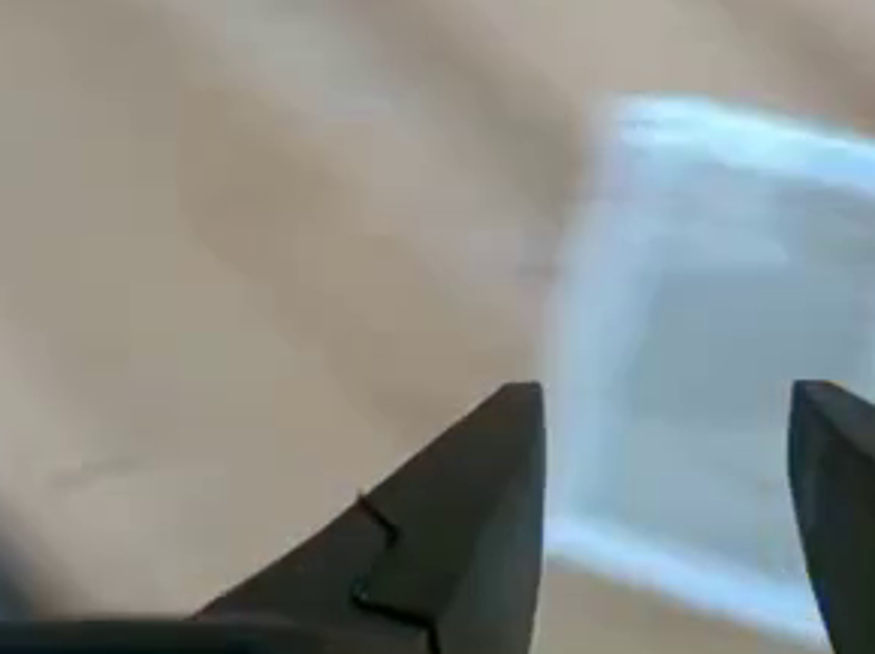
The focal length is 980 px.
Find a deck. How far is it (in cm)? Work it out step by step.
Location: (761, 320)
Endpoints: (691, 604), (824, 128)
Span in pixels = sqrt((824 - 691)^2 + (604 - 128)^2) = 494 px
Physical span ≈ 10.1 cm
Depth = focal length * physical span / span in pixels = 980 * 10.1 / 494 = 20.0 cm
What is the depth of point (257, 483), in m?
0.238
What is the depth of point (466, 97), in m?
0.217
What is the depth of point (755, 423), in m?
0.195
